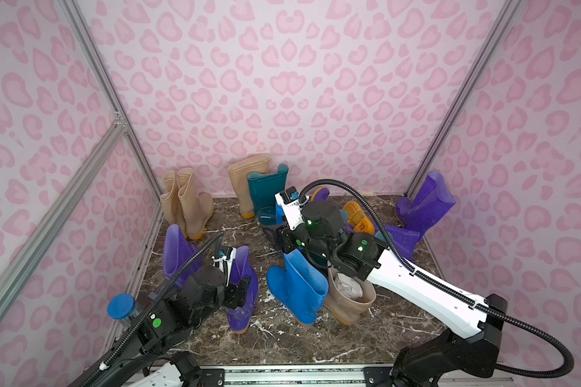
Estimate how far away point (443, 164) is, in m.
1.044
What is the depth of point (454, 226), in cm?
99.2
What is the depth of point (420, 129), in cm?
101.7
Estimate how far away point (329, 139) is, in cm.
105.0
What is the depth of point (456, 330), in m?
0.481
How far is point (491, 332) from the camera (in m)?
0.395
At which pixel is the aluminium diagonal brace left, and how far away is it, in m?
(76, 184), 0.723 m
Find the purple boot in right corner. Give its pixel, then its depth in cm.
(417, 213), 100.3 cm
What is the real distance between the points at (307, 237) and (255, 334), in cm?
45.1
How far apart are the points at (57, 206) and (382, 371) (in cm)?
99.9
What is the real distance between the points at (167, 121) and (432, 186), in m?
0.989
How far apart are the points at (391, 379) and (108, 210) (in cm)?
104.2
